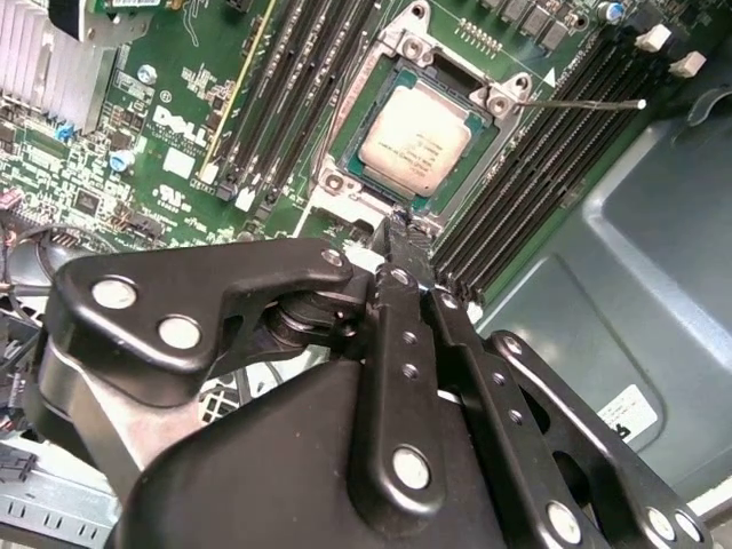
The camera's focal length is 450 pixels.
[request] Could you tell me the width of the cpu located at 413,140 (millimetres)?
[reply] Somewhere near 42 millimetres.
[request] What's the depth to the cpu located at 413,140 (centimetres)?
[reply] Close to 20.9 centimetres.
